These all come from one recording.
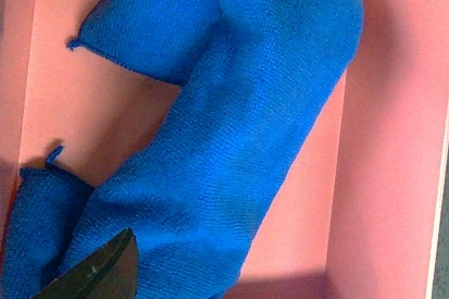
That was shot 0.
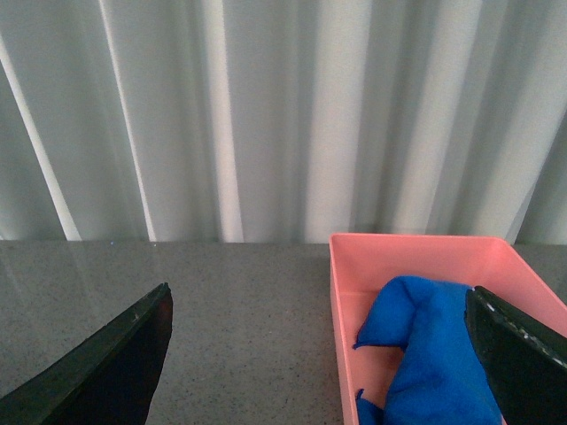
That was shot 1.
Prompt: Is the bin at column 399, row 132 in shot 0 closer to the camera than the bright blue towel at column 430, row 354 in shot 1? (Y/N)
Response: Y

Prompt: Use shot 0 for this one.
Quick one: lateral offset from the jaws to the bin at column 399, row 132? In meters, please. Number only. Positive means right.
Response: 0.077

